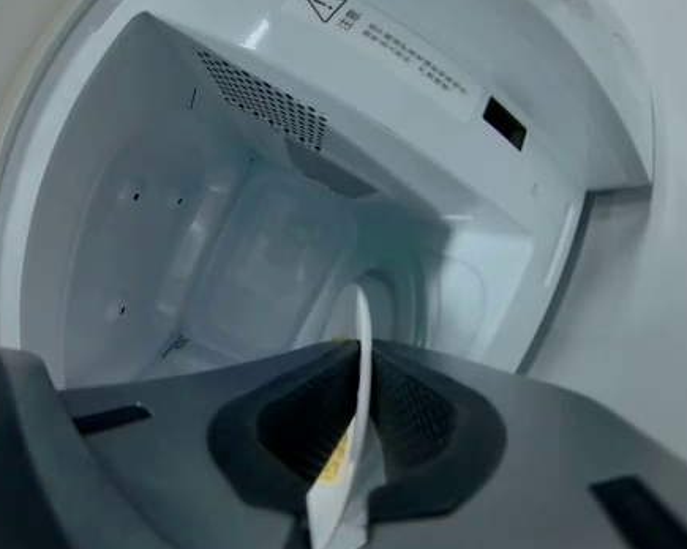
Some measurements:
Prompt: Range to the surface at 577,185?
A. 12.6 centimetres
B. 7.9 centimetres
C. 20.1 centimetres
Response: B

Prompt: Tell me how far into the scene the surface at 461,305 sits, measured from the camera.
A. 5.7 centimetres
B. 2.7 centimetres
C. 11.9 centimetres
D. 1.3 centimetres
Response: C

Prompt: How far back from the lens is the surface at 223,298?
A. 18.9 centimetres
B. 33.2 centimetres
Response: B

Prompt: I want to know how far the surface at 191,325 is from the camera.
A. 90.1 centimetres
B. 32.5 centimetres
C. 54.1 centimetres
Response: B

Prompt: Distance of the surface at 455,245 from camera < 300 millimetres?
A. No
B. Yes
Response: B

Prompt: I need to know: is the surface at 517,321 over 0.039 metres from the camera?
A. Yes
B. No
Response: A

